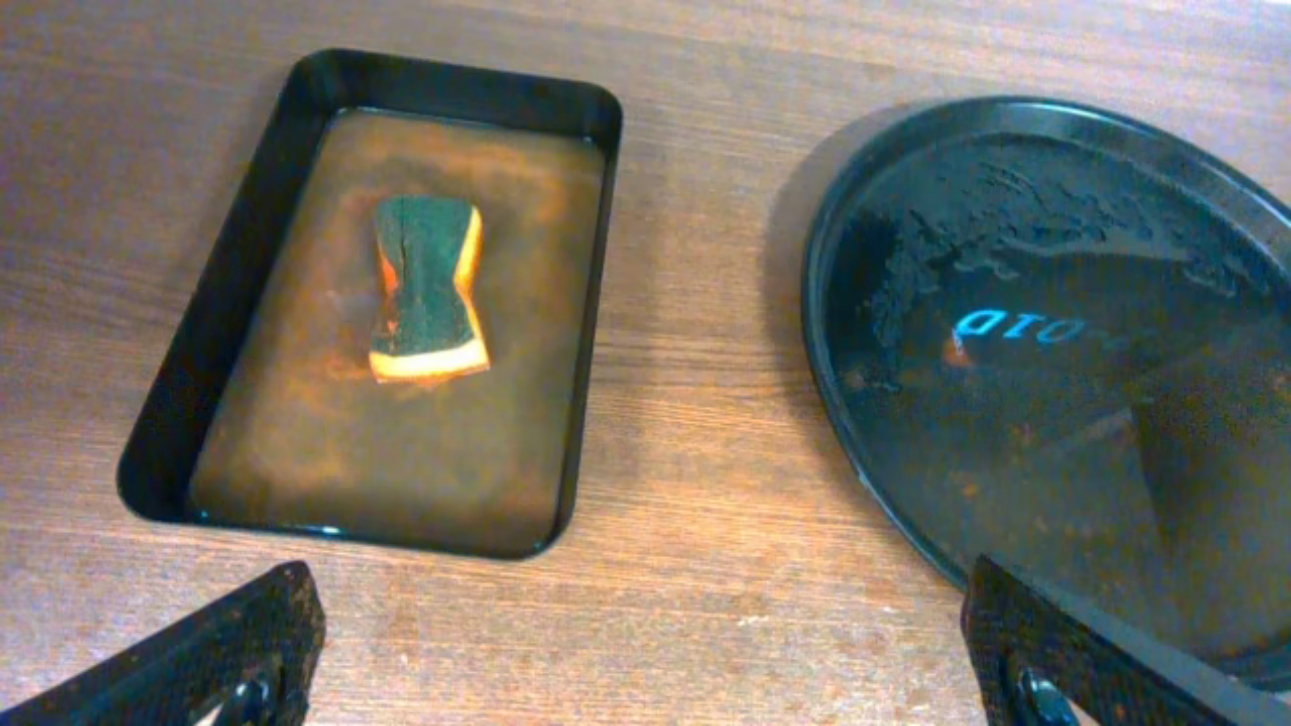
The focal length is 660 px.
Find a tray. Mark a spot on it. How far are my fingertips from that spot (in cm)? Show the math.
Where the fingertips would meet: at (639, 595), depth ~ 9.5 cm
Tray: at (257, 454), depth ~ 30.7 cm
Ahead = object depth - fingertip depth = 30.7 - 9.5 = 21.2 cm
Right of the fingertips ~ -18.3 cm
Down from the fingertips ~ 0.9 cm
Straight-line distance = sqrt(ahead**2 + right**2 + down**2) = sqrt(21.2**2 + (-18.3)**2 + 0.9**2) = 28.0 cm
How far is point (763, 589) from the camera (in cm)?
31.2
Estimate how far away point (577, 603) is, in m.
0.30
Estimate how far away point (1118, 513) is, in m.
0.34
